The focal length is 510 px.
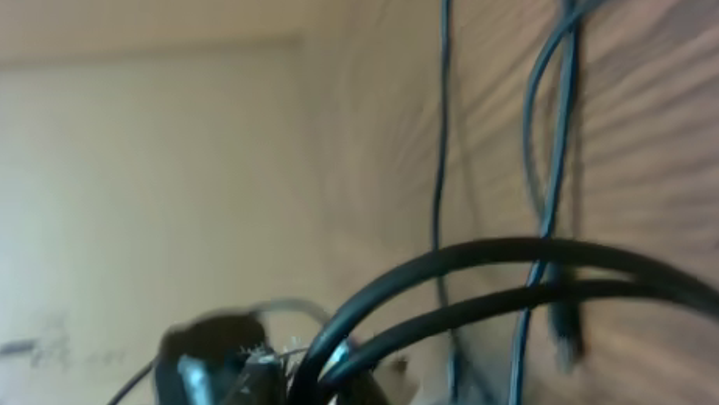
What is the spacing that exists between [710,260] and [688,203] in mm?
16

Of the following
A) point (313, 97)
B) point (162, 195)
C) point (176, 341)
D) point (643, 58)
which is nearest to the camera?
point (643, 58)

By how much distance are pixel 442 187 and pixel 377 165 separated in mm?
166

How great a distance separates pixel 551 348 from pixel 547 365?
12 millimetres

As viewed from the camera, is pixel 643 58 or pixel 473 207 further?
pixel 473 207

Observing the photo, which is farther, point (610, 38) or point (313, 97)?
point (313, 97)

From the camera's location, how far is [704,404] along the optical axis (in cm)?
15.3

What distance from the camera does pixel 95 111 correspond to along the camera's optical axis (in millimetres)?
942

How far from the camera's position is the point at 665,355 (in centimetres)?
16.5

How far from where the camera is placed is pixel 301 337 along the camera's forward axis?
1.041 meters

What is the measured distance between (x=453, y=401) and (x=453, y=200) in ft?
0.501

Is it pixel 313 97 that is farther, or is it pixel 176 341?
pixel 313 97

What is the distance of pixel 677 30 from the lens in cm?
14.0

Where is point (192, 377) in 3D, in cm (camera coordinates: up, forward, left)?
(-9.9, 28.0, 9.5)

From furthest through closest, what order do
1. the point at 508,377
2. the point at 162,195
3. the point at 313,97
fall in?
the point at 162,195 > the point at 313,97 > the point at 508,377

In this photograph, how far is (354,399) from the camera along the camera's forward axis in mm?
75

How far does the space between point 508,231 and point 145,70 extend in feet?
2.980

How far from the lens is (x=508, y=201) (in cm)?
24.6

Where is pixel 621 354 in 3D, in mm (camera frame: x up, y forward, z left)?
(-53, 185, -91)

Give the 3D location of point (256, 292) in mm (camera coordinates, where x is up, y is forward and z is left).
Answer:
(-183, 1022, 213)

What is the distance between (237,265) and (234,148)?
0.777ft

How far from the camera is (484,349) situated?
0.983ft

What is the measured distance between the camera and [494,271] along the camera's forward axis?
0.894ft
